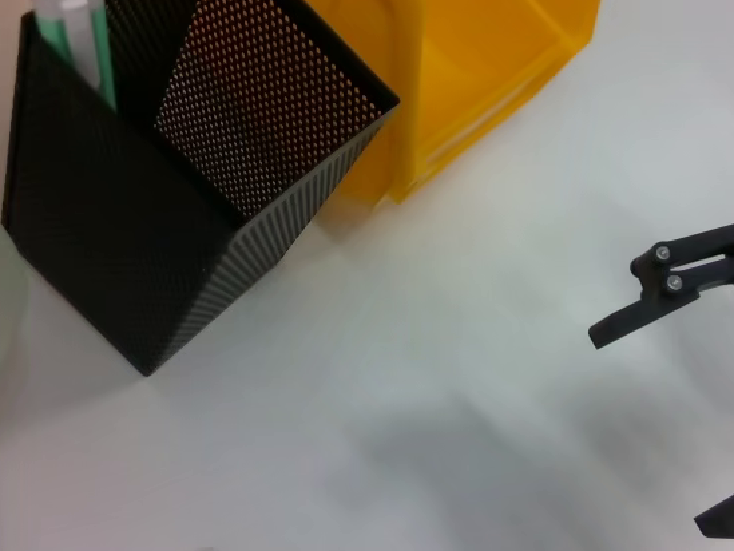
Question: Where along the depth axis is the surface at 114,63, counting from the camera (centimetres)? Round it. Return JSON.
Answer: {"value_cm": 25}

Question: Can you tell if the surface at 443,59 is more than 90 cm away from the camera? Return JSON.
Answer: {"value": false}

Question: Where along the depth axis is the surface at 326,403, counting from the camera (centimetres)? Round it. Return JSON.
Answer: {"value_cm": 31}

